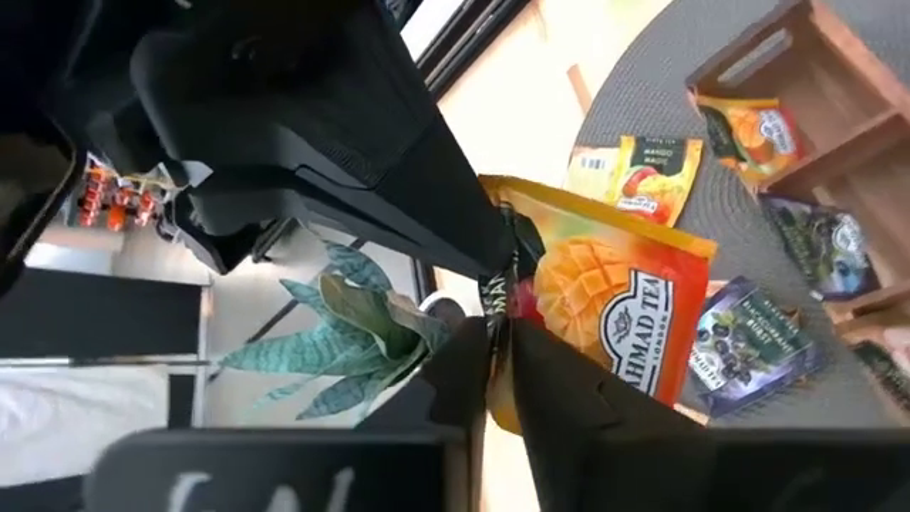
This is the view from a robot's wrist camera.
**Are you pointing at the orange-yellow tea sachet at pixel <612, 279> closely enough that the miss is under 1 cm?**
no

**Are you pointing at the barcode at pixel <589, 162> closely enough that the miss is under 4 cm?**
no

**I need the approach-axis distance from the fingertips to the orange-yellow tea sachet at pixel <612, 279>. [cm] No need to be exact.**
about 1 cm

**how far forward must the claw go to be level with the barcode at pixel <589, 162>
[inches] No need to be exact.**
about 12 in

